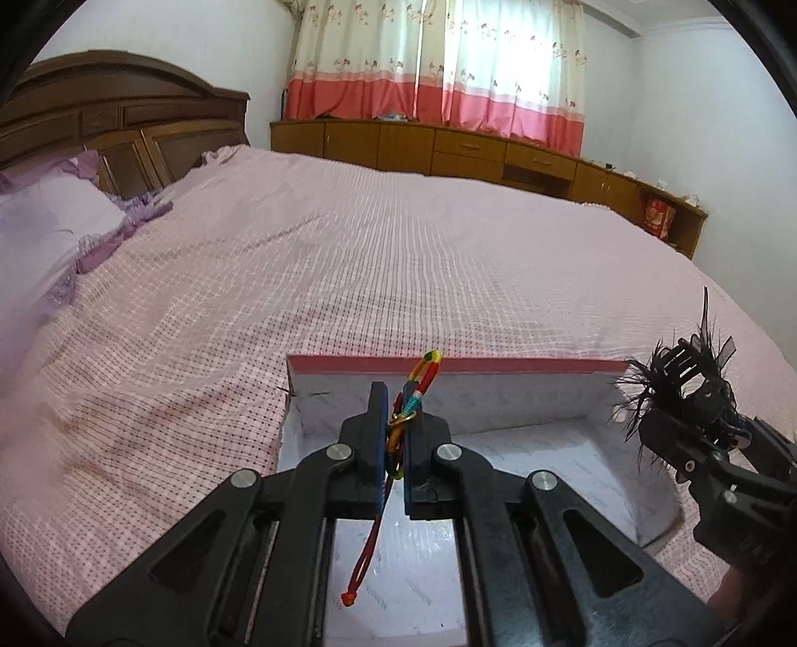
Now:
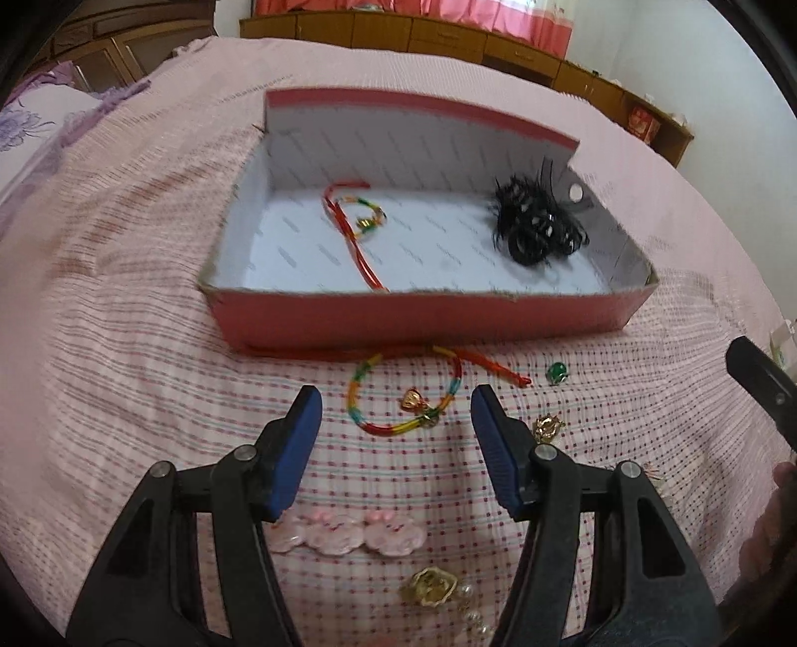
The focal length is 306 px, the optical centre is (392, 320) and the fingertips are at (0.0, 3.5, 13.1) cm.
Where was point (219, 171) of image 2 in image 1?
[242, 396]
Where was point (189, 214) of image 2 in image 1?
[215, 457]
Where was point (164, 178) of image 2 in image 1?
[183, 402]
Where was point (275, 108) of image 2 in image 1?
[302, 374]
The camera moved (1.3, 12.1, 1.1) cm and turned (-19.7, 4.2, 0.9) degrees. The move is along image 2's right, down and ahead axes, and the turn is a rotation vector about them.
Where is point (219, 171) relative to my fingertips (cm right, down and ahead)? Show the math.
In image 1: (242, 396)
Lens distortion: too large to triangulate
Depth: about 21.6 cm
Right of the camera: about -15.3 cm
Down from the camera: about -13.3 cm
Offset = (right, down, depth) - fingertips = (-15.3, -13.3, 21.6) - (0.0, 3.5, 13.1) = (-15.3, -16.8, 8.5) cm
Between the fingers? no
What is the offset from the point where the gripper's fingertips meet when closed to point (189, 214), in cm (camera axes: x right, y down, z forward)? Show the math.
In image 1: (215, 457)
Lens distortion: too large to triangulate
Depth: about 18.4 cm
Right of the camera: about -15.4 cm
Down from the camera: about -8.1 cm
Offset = (right, down, depth) - fingertips = (-15.4, -8.1, 18.4) - (0.0, 3.5, 13.1) = (-15.4, -11.6, 5.3) cm
Between the fingers? no
